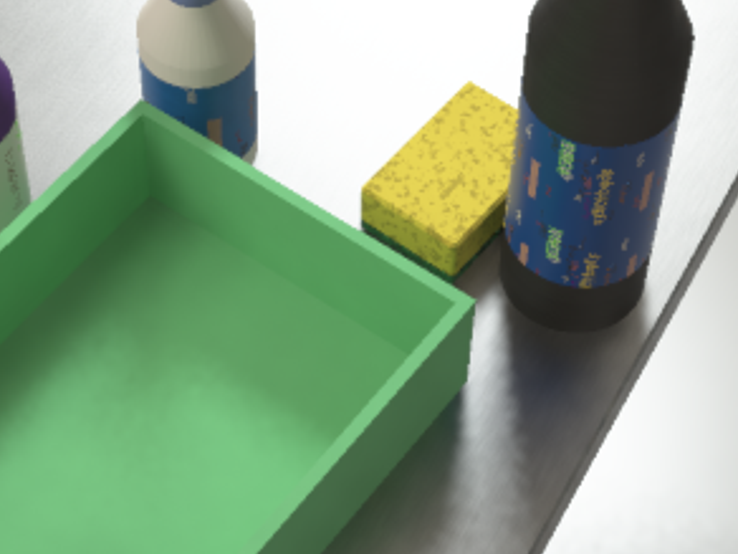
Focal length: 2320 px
1. Find out if the spot at pixel (180, 355) is farther than 2200mm from the camera
No
2. Depth of the spot at pixel (226, 241) from the viewer?
1200mm
3. Range to the spot at pixel (248, 218)?
1168mm
4. distance from camera to the spot at pixel (425, 512)?
1113mm
5. Say whether the spot at pixel (534, 51) is located less than 3000mm from the camera that shot this.
Yes
6. Camera-to-spot at pixel (87, 357) range?
1157mm
7. What's the camera depth reading for the spot at pixel (630, 416)?
2101mm
